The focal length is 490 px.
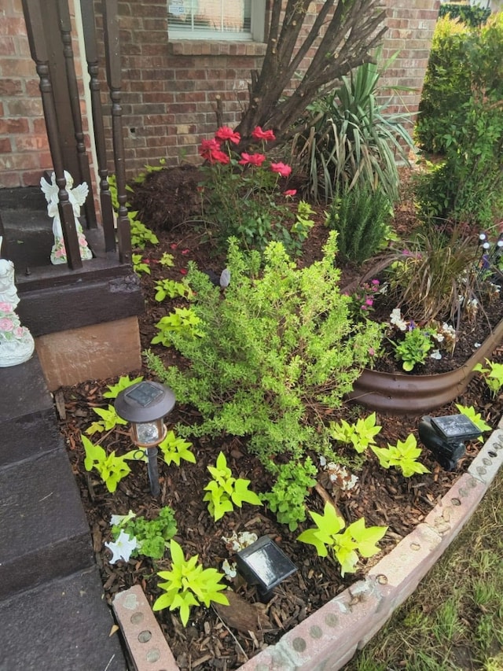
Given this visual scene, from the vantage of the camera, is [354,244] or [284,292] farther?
[354,244]

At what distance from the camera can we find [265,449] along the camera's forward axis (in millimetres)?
1819

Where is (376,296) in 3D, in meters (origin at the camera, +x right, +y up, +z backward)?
(0.70, 0.22, -2.73)

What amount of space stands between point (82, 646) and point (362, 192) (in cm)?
296

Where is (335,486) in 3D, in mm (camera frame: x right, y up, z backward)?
(321, -578, -1860)

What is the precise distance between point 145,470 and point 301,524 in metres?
0.60

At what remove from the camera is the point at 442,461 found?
2031 mm

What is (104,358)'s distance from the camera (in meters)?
2.14

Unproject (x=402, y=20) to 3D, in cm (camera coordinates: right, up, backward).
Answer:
(163, 341, -525)

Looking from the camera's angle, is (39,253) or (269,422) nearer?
(269,422)

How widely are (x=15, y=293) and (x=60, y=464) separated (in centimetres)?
59

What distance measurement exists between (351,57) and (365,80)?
1.06 meters

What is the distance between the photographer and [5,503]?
1.50 meters

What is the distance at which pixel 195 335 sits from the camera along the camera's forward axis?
2.27m

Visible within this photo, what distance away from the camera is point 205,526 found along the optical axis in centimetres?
169

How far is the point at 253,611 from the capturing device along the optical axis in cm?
147

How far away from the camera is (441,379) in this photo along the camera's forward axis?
7.55 feet

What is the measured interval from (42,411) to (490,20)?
5.79 meters

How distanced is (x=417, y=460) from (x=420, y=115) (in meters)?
6.28

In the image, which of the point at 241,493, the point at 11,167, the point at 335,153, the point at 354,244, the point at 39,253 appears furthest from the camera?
the point at 335,153

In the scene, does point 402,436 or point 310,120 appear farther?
point 310,120

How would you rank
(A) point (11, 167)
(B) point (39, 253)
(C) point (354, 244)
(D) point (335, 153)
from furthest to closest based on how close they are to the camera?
1. (D) point (335, 153)
2. (C) point (354, 244)
3. (A) point (11, 167)
4. (B) point (39, 253)

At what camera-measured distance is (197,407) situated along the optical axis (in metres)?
1.93
